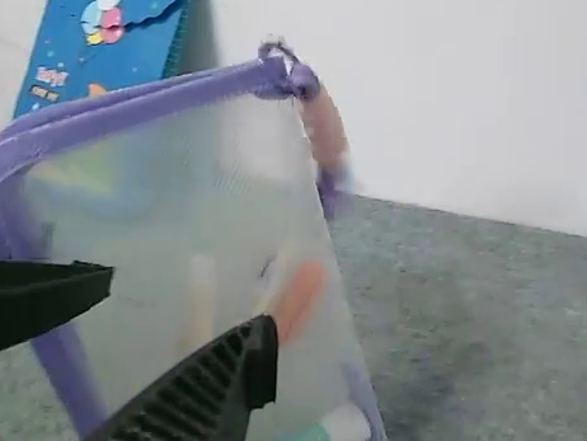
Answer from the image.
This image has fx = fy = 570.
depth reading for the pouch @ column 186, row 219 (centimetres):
22.8
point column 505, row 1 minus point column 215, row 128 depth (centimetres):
19.9
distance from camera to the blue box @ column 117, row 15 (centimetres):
56.7
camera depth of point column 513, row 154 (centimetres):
46.5
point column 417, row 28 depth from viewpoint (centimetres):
46.2
